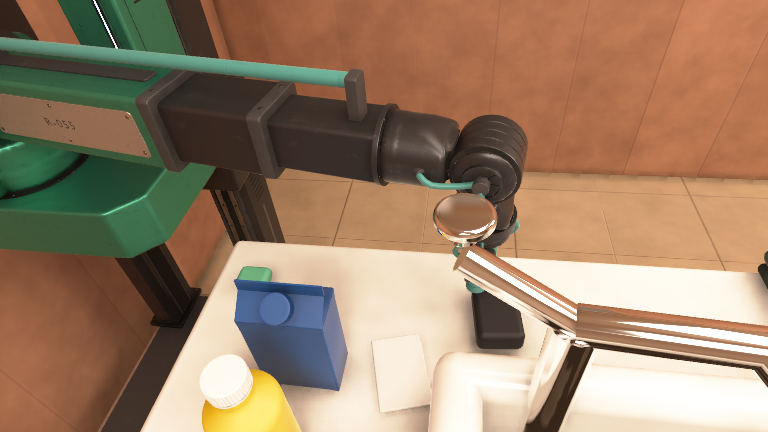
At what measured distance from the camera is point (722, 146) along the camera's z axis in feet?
6.279

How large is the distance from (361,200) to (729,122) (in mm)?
1501

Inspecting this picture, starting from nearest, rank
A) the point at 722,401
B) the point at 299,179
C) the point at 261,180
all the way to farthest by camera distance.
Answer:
the point at 722,401 → the point at 261,180 → the point at 299,179

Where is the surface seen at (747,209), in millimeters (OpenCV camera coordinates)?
(1451, -26, 1878)

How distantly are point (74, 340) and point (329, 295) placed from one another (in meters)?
1.102

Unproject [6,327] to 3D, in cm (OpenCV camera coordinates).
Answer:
(-83.7, 24.7, 104.3)

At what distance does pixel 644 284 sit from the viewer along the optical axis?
0.607 m

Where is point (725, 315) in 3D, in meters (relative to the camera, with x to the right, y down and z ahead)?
(0.411, 0.120, 0.566)

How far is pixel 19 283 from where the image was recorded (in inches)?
42.07

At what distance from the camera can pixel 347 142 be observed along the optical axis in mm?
452

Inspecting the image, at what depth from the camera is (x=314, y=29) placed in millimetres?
1828

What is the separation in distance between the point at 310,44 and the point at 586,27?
103.3cm

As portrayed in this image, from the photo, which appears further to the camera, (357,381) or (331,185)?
(331,185)

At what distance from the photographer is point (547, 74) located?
1.814 meters

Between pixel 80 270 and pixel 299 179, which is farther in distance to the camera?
pixel 299 179

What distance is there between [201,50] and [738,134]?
202.5cm

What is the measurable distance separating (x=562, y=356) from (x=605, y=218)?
5.758 ft

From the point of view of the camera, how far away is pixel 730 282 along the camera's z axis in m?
0.599

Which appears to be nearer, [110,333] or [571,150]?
[110,333]

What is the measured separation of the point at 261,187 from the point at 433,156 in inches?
26.87

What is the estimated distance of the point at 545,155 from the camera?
6.788 feet

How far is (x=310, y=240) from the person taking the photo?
1928 mm

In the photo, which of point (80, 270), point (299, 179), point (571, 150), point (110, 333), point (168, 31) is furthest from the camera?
point (299, 179)
